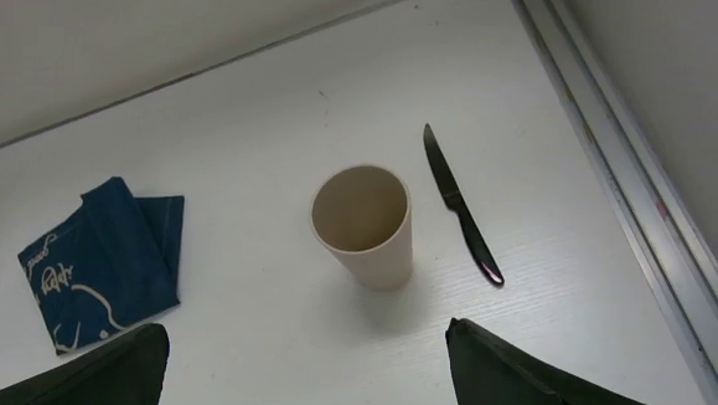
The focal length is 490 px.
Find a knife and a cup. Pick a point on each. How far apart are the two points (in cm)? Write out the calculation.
Knife: at (449, 189), depth ≈ 52.9 cm
Cup: at (361, 214), depth ≈ 46.4 cm
Difference in the image plane ≈ 10.6 cm
Depth difference = 52.9 - 46.4 = 6.5 cm
Distance = sqrt(difference in the image plane^2 + depth difference^2) = sqrt(10.6^2 + 6.5^2) = 12.4 cm
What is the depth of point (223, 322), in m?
0.55
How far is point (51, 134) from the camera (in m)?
0.76
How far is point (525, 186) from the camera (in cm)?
51.1
